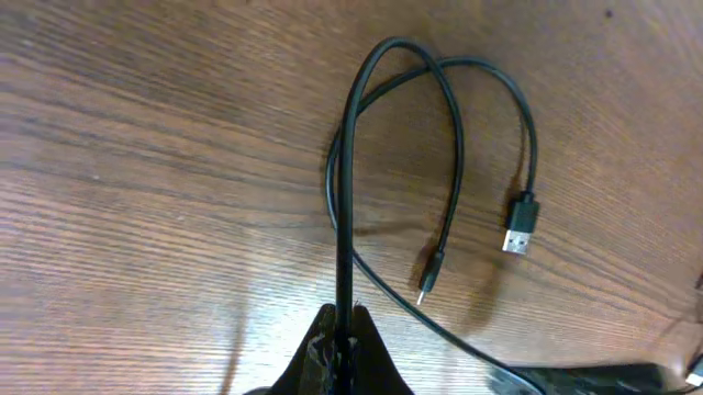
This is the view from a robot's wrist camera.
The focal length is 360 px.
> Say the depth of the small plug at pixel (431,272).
18.3 centimetres
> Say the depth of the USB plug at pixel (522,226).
19.8 centimetres
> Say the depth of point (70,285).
11.8 centimetres
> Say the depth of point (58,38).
9.9 centimetres
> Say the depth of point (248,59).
12.1 centimetres
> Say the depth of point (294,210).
14.4 centimetres
